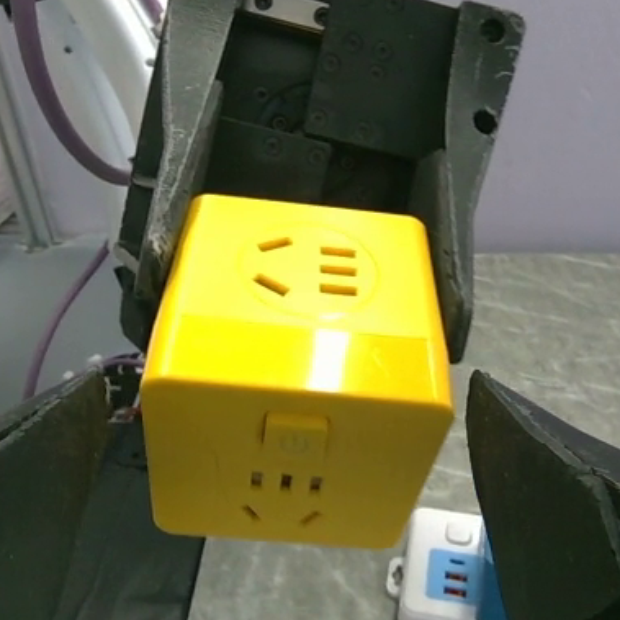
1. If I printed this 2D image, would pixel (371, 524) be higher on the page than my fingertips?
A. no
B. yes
A
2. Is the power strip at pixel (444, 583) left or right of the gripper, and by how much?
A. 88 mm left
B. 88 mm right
B
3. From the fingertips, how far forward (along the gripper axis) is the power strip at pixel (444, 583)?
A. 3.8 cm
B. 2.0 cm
A
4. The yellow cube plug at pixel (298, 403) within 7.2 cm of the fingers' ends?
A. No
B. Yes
B
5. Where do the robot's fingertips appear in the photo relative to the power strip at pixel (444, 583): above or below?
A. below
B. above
B
